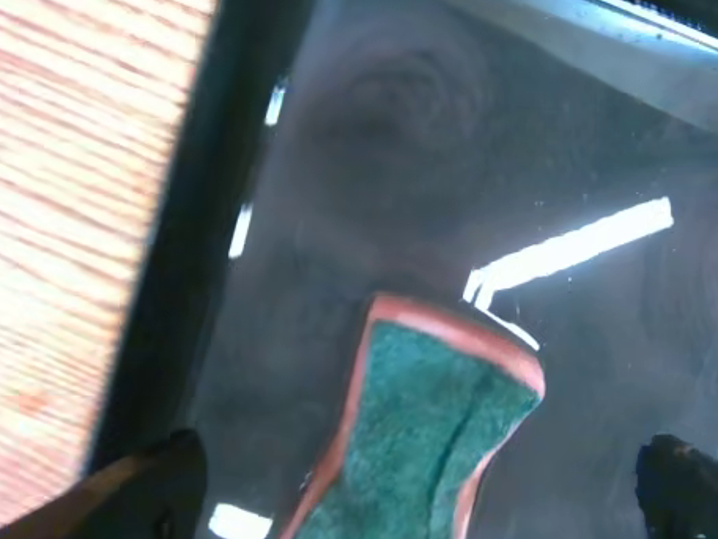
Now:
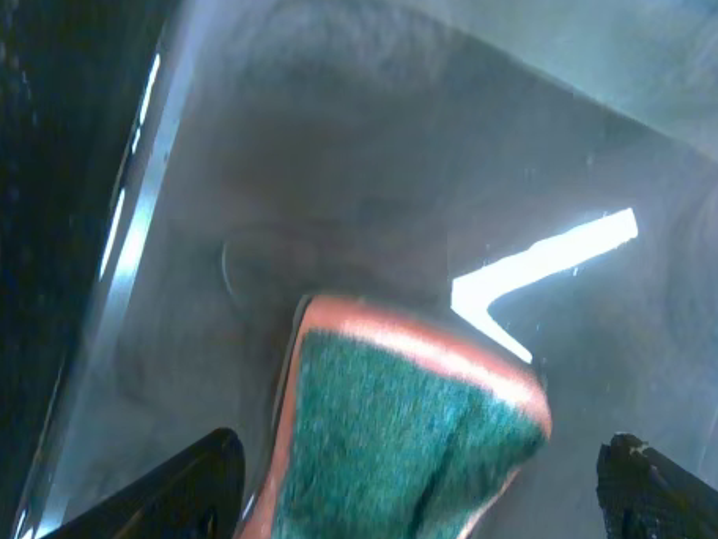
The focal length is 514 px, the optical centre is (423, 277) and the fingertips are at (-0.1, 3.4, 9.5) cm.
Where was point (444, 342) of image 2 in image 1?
[469, 330]
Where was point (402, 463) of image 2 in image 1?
[437, 414]
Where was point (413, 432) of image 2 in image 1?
[445, 393]
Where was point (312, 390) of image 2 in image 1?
[377, 361]
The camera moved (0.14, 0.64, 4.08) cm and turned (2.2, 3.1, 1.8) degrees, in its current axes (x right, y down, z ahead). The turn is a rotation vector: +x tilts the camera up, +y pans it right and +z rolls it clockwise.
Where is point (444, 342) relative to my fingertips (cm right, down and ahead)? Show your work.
Same point in image 1: (469, 330)
Lens distortion: small
With the camera's turn undone = (469, 330) rotated by (-2.2, -3.1, -1.8) degrees = (443, 349)
Shift in y = 349 - 342 = 7 px, too small to triangulate
Depth ≈ 9.5 cm
Right of the camera = (x - centre x) × depth / focal length = (444 - 423) × 9.5 / 514 = 0.4 cm
Down from the camera = (y - centre y) × depth / focal length = (342 - 277) × 9.5 / 514 = 1.2 cm
From the fingertips = (right, down, depth) - fingertips = (0.4, 1.2, 9.5) - (-0.1, 3.4, 9.5) = (0.5, -2.2, 0.0) cm
Would the fingertips close on that exact spot? no
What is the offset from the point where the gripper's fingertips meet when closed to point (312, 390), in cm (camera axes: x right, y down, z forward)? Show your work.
Same point in image 1: (377, 361)
Lens distortion: small
With the camera's turn undone = (377, 361) rotated by (-2.2, -3.1, -1.8) degrees = (351, 384)
Shift in x = 351 - 312 = 39 px
Pixels from centre = 351 - 423 = -72 px
Depth = (focal length × move right - pixels from centre × move ahead) / shift = (514 × 0.14 - (-72) × 4.08) / 39 = (71.96 - (-293.76)) / 39 = 365.72 / 39 = 9.4 cm
Right of the camera = (x - centre x) × depth / focal length = (312 - 423) × 9.4 / 514 = -2.0 cm
Down from the camera = (y - centre y) × depth / focal length = (390 - 277) × 9.4 / 514 = 2.1 cm
From the fingertips = (right, down, depth) - fingertips = (-2.0, 2.1, 9.4) - (-0.1, 3.4, 9.5) = (-1.9, -1.3, -0.1) cm
Would the fingertips close on that exact spot? maybe
